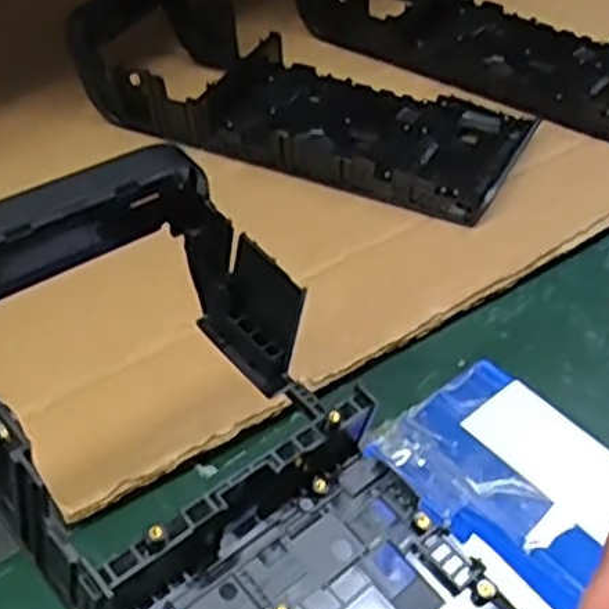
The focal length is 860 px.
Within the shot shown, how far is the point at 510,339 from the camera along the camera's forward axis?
33.0 cm

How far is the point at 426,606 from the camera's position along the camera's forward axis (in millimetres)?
186

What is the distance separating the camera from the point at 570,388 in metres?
0.314

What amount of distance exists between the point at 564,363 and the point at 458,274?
53 mm

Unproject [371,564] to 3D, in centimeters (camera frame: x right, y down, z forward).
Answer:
(1.5, 5.7, 18.9)

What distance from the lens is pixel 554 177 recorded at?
1.257 feet

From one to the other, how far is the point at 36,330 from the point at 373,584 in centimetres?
18.5

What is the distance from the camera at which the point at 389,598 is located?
0.185 m

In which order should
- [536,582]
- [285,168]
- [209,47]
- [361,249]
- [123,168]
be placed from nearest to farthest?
[123,168] → [536,582] → [361,249] → [285,168] → [209,47]

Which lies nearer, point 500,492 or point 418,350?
point 500,492

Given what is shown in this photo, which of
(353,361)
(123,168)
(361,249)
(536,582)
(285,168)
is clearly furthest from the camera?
(285,168)

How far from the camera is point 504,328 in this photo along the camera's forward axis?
1.097 feet

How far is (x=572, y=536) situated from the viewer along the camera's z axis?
0.266 m

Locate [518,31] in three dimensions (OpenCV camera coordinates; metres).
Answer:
(0.117, -0.150, 0.474)

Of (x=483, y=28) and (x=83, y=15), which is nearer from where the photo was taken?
(x=83, y=15)

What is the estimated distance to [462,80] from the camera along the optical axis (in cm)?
44.0

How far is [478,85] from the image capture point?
436 mm

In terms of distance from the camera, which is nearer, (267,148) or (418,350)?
(418,350)

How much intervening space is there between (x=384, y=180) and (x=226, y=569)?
0.745 ft

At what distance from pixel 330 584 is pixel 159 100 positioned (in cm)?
28.8

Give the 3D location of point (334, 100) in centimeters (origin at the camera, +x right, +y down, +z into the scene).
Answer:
(1.5, -10.2, 43.0)

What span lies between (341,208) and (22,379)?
15.4 cm
